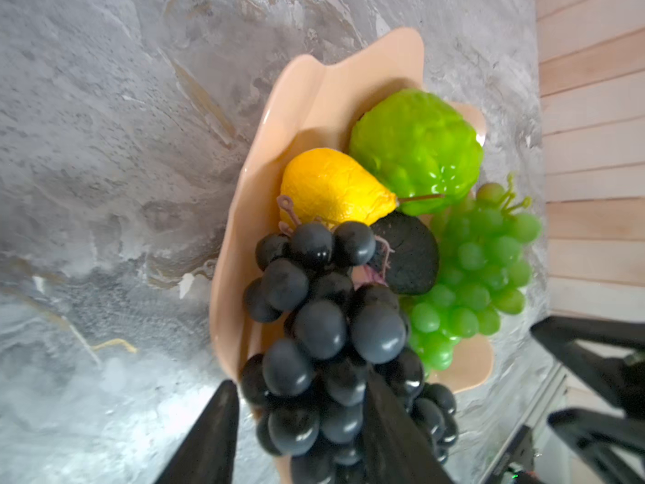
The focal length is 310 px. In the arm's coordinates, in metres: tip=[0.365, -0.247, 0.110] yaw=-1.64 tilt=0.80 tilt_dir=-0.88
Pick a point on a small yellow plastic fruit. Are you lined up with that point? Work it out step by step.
Small yellow plastic fruit: at (334, 192)
Going straight down, the gripper lands at: (274, 380)
Gap right in the image ≈ 0.046 m
Gap up in the image ≈ 0.065 m
Image right, in the arm's axes = (cos(yaw), sin(yaw)) = (cos(-1.64), sin(-1.64)) = (-0.069, -0.998)
Image up, in the arm's axes = (-sin(yaw), cos(yaw)) = (0.998, -0.069)
Move = gap right * image right + gap up * image up = 0.046 * (-0.069, -0.998) + 0.065 * (0.998, -0.069) = (0.062, -0.050) m
Target = tip + move = (0.365, -0.247) + (0.062, -0.050) = (0.427, -0.297) m
Distance to move = sqrt(0.062^2 + (-0.050)^2) = 0.080 m
Lined up (within 0.02 m)? 0.080 >= 0.02, so no
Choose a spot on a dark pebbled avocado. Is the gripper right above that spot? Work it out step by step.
Dark pebbled avocado: at (411, 277)
Going straight down, the gripper lands at: (274, 380)
Gap right in the image ≈ 0.122 m
Gap up in the image ≈ 0.019 m
Image right, in the arm's axes = (cos(yaw), sin(yaw)) = (cos(-1.64), sin(-1.64)) = (-0.069, -0.998)
Image up, in the arm's axes = (-sin(yaw), cos(yaw)) = (0.998, -0.069)
Move = gap right * image right + gap up * image up = 0.122 * (-0.069, -0.998) + 0.019 * (0.998, -0.069) = (0.011, -0.123) m
Target = tip + move = (0.365, -0.247) + (0.011, -0.123) = (0.376, -0.370) m
Distance to move = sqrt(0.011^2 + (-0.123)^2) = 0.123 m
Lined up (within 0.02 m)? 0.123 >= 0.02, so no
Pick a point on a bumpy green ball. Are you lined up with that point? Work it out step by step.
Bumpy green ball: at (414, 144)
Going straight down, the gripper lands at: (274, 380)
Gap right in the image ≈ 0.091 m
Gap up in the image ≈ 0.092 m
Image right, in the arm's axes = (cos(yaw), sin(yaw)) = (cos(-1.64), sin(-1.64)) = (-0.069, -0.998)
Image up, in the arm's axes = (-sin(yaw), cos(yaw)) = (0.998, -0.069)
Move = gap right * image right + gap up * image up = 0.091 * (-0.069, -0.998) + 0.092 * (0.998, -0.069) = (0.086, -0.097) m
Target = tip + move = (0.365, -0.247) + (0.086, -0.097) = (0.451, -0.344) m
Distance to move = sqrt(0.086^2 + (-0.097)^2) = 0.130 m
Lined up (within 0.02 m)? 0.130 >= 0.02, so no
